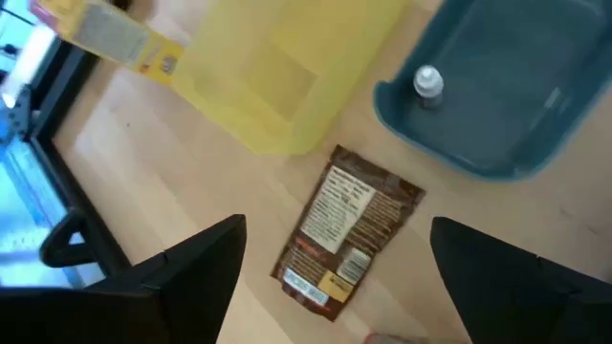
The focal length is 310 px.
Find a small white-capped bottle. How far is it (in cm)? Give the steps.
Position in the image: (427, 81)
Edge pixels: (414, 86), (443, 86)
Span in pixels = 443 - 414 = 29 px
True span ≈ 1.8 cm
Distance = focal length × true span / span in pixels = 310 × 1.8 / 29 = 19.2 cm
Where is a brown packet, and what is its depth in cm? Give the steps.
Position in the image: (345, 234)
Edge pixels: (306, 308), (381, 167)
Span in pixels = √((381 - 306)² + (308 - 167)²) = 160 px
True span ≈ 12.3 cm
Distance = focal length × true span / span in pixels = 310 × 12.3 / 160 = 23.8 cm
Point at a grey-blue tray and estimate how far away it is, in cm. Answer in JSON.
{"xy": [497, 105], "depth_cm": 21.6}
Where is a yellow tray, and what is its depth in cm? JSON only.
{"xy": [286, 66], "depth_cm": 29.1}
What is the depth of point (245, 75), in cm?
31.0
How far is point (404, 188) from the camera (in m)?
0.238
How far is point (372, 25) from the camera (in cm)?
23.5
